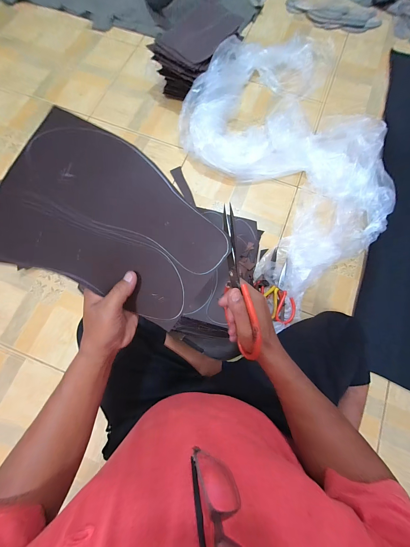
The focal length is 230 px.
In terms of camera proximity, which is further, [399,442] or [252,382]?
[399,442]

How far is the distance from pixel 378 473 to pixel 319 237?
552mm

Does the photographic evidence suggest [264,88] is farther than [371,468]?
Yes

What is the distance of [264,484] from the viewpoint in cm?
21.8

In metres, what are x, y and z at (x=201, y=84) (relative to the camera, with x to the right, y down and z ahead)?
(-0.012, -0.619, 0.741)

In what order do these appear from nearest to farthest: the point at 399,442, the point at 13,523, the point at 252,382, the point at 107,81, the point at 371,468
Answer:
the point at 13,523, the point at 371,468, the point at 252,382, the point at 399,442, the point at 107,81

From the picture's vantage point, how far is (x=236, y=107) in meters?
0.844

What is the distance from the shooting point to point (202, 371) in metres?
0.550

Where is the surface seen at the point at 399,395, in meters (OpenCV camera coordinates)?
(0.513, 0.322, 0.594)

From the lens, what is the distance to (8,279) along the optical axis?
2.207 feet

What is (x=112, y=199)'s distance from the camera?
0.273 m

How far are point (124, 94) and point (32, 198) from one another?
893mm

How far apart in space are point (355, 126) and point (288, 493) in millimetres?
1005

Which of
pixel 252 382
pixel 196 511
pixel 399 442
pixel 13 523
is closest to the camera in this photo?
pixel 196 511

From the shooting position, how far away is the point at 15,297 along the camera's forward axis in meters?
0.663

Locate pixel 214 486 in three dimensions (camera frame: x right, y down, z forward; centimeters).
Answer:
(0.9, 18.7, 19.8)

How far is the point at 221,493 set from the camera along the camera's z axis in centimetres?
19.2

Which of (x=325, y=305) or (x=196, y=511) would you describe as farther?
(x=325, y=305)

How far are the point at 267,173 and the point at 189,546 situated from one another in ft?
2.768

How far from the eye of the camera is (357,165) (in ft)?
2.328

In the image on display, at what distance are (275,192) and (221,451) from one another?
74.4 cm

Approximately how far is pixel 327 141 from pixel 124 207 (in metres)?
0.853

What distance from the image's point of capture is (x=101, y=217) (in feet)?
0.894
